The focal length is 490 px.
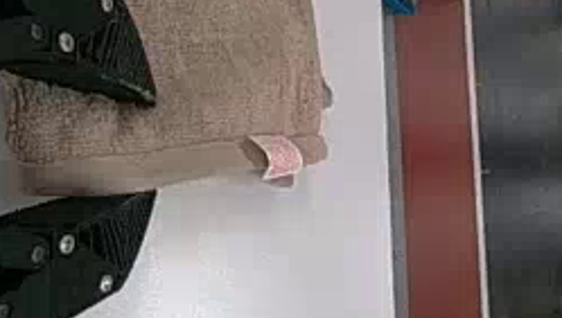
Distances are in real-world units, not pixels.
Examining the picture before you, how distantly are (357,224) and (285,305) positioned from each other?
3.38 inches

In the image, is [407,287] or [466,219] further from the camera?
[466,219]

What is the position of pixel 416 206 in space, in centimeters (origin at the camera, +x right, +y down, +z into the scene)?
(62.4, 21.7, 221.6)

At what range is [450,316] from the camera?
241.4 cm

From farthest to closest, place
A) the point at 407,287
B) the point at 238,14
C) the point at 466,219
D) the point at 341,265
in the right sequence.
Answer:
the point at 466,219 → the point at 407,287 → the point at 341,265 → the point at 238,14

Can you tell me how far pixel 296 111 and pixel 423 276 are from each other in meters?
2.109

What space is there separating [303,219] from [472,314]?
265.0 cm

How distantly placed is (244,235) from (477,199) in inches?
107.89

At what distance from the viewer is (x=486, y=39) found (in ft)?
10.034

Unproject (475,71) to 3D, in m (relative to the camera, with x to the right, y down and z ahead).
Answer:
(1.190, -0.539, 2.889)

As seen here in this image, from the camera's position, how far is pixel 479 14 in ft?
9.856

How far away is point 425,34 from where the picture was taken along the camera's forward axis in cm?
238.7

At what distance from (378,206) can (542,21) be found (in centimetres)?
466.7

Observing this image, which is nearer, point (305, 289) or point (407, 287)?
point (305, 289)

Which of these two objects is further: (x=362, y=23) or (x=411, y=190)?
(x=411, y=190)

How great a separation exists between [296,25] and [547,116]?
446.9 cm

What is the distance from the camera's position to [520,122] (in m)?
3.479

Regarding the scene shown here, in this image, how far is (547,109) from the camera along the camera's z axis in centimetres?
412.1

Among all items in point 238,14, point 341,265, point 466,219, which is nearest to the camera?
point 238,14

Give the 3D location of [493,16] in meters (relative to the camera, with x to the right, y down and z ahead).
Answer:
(1.453, -0.974, 3.200)

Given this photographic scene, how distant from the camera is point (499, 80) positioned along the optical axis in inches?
125.99

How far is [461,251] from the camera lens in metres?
2.551

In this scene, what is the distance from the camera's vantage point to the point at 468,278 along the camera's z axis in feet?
8.518
